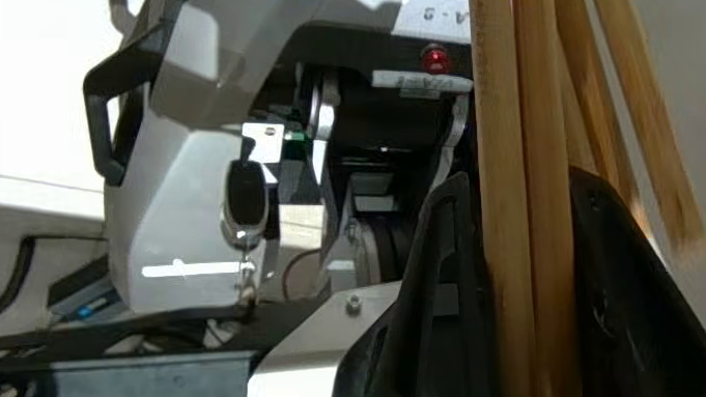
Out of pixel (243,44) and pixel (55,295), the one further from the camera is pixel (55,295).
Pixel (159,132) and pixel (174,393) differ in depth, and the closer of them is pixel (174,393).
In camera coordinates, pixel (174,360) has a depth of 0.391 meters.
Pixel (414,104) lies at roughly 0.687 meters from the camera.
